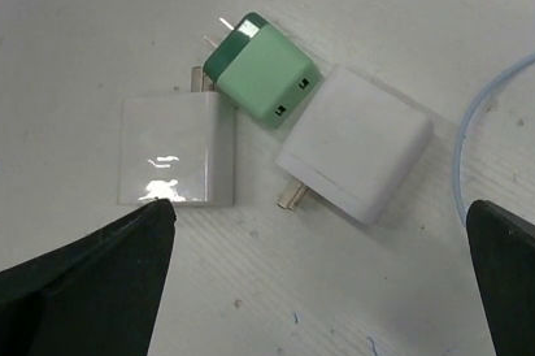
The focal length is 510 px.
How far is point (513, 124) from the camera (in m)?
0.24
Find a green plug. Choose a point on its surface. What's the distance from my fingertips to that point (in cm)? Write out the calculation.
Where the fingertips would meet: at (319, 214), depth ~ 14.9 cm
Green plug: at (257, 66), depth ~ 25.0 cm
Forward = object depth - fingertip depth = 25.0 - 14.9 = 10.1 cm
Right of the fingertips ~ -3.1 cm
Down from the fingertips ~ -6.0 cm
Total distance = sqrt(forward**2 + right**2 + down**2) = sqrt(10.1**2 + (-3.1)**2 + (-6.0)**2) = 12.1 cm
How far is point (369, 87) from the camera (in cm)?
23.1
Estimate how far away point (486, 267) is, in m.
0.13
